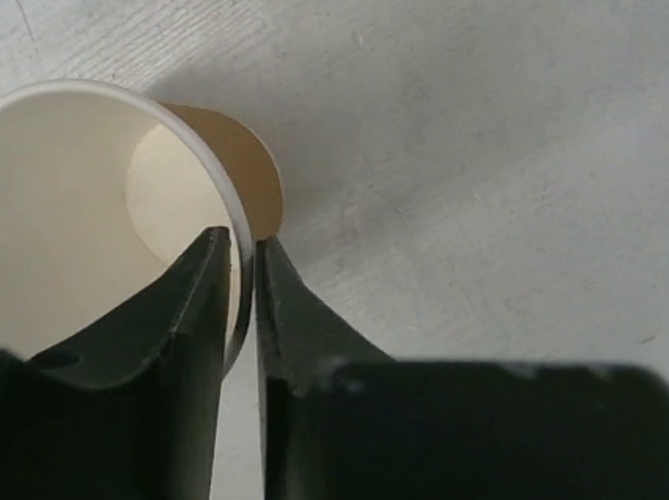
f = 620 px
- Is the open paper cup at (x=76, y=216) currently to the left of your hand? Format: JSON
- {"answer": true}
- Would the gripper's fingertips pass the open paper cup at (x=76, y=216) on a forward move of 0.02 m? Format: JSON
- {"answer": false}
